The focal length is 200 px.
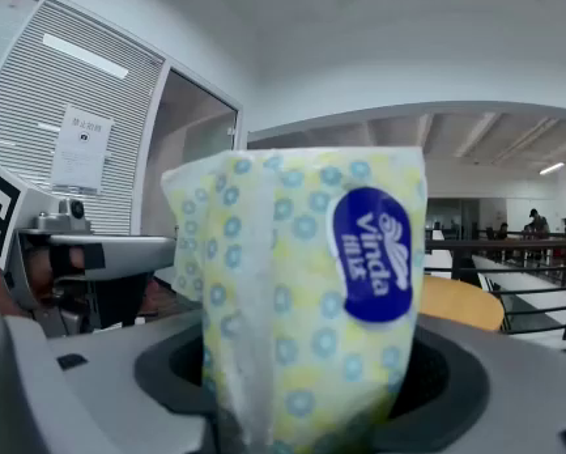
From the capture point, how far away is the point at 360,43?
53.89 inches

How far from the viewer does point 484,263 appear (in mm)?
3541

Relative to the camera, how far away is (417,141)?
13.640 ft

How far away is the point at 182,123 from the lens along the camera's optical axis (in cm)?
144.1

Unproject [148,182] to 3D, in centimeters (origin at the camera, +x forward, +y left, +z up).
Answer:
(126.3, 96.8, 30.1)

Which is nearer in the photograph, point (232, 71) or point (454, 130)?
point (232, 71)

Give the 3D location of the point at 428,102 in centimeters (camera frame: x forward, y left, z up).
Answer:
(106.8, -106.9, 92.5)

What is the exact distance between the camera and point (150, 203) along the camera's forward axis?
4.318ft

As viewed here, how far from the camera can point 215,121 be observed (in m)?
1.716

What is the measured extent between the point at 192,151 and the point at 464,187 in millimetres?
6284

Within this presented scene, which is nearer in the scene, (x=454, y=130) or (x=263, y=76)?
(x=263, y=76)

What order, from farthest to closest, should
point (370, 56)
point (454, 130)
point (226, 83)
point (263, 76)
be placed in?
point (454, 130) > point (263, 76) > point (226, 83) > point (370, 56)

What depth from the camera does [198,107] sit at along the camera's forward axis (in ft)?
4.986

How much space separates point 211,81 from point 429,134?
474.7 centimetres

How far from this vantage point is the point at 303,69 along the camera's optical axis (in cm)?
169.0

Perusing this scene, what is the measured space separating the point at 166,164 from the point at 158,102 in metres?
0.461

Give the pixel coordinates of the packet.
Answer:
(305,272)

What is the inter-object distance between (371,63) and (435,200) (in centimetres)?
498.6
